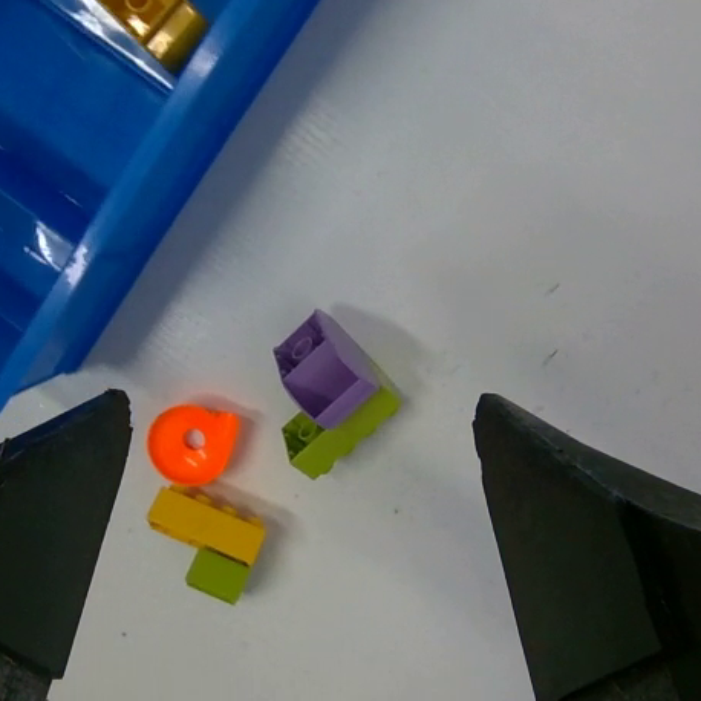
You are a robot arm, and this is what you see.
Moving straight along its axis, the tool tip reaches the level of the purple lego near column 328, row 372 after 9 centimeters.
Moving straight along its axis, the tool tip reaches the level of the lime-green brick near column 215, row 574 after 3 centimeters.
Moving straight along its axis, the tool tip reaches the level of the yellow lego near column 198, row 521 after 5 centimeters.
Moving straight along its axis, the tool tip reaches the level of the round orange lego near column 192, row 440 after 9 centimeters.
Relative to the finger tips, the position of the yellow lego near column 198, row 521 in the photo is lower.
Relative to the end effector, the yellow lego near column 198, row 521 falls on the left.
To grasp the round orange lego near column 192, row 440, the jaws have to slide left.
